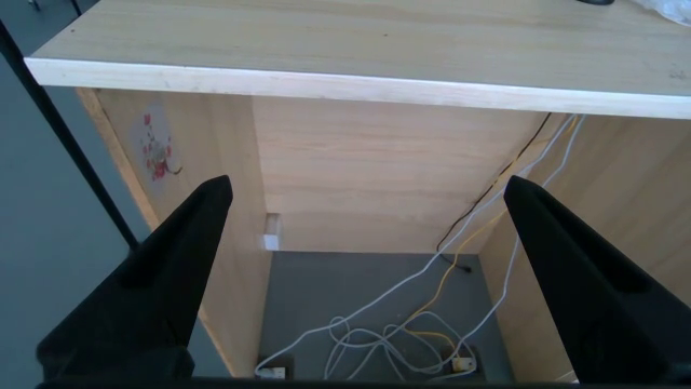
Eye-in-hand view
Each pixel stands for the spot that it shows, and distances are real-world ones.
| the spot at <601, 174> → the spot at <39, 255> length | 1577 millimeters |
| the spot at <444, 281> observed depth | 1223 millimeters |
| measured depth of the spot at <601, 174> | 768 millimeters |
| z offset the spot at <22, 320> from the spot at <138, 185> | 713 millimeters |
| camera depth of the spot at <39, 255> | 1128 millimeters |
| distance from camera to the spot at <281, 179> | 995 millimeters |
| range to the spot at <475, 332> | 1127 millimeters |
